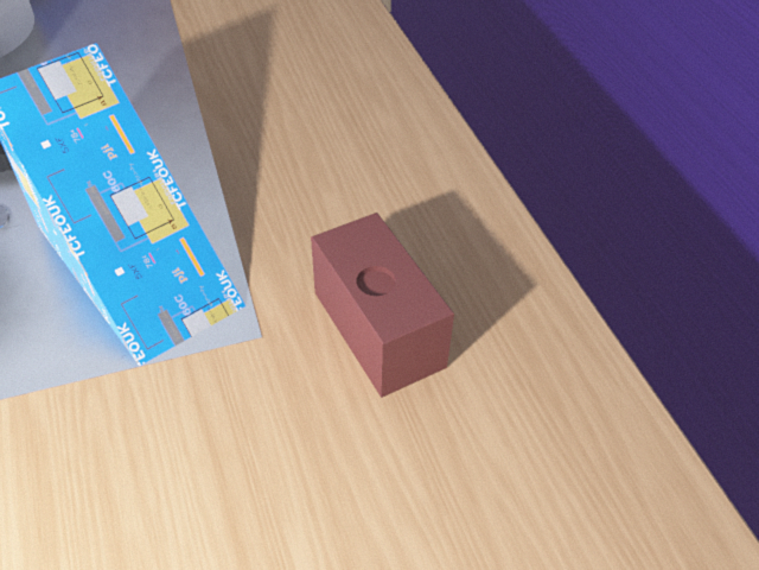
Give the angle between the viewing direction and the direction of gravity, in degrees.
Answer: 40
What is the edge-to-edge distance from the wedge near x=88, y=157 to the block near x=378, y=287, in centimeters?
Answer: 3.4
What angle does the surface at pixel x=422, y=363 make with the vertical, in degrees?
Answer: 0
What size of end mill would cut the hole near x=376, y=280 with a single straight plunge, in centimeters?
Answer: 1.7
